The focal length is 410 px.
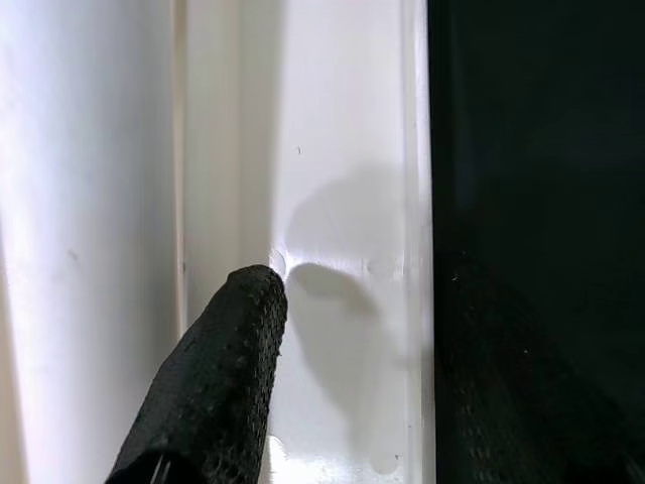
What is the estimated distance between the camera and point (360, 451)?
12.8 centimetres

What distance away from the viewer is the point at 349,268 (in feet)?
0.418

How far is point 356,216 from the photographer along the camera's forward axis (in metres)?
0.128

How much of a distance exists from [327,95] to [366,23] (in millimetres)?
26

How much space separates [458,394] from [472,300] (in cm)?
1.9

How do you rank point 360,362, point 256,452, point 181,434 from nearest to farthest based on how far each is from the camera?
point 181,434 < point 256,452 < point 360,362

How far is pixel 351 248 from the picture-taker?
0.127 metres

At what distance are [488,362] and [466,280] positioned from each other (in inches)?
0.79

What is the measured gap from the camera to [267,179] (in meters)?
0.131

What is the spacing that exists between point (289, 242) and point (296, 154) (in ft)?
0.093

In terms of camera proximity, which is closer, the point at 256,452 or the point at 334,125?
the point at 256,452

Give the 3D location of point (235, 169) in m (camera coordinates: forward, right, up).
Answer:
(0.130, -0.028, 0.023)

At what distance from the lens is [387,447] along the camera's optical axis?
4.80 inches

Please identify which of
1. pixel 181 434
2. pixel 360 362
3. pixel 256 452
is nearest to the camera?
pixel 181 434

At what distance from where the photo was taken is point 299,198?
131 mm

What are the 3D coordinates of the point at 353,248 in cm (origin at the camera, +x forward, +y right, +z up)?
(12.7, 0.9, -0.2)

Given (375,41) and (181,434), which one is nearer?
(181,434)

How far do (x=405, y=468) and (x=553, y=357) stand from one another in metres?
0.055

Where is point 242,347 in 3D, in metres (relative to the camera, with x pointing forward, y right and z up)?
(0.067, -0.013, -0.017)

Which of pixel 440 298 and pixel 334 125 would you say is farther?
pixel 334 125

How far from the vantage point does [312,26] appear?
13.2cm

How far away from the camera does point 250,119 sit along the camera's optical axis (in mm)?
133
